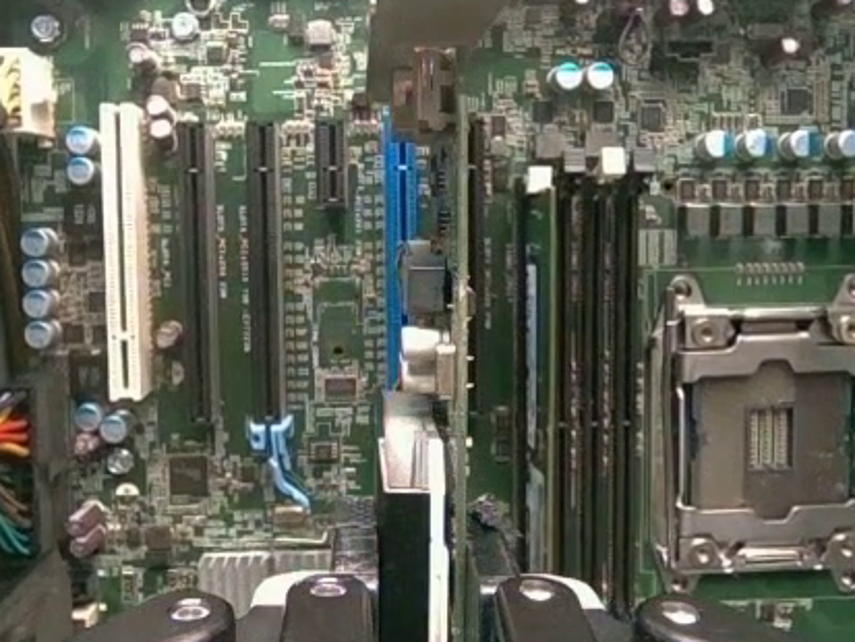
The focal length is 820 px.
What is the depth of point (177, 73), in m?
0.24
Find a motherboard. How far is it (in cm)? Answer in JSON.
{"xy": [727, 199], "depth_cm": 25.1}
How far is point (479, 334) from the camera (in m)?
0.25
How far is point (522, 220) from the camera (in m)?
0.25
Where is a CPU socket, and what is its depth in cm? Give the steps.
Pixel: (764, 409)
Endpoints: (767, 309), (767, 570)
Size in the image = 570 - 309 = 261 px
Physical size ≈ 8.3 cm
Depth = focal length × physical size / size in the image = 820 × 8.3 / 261 = 26.1 cm
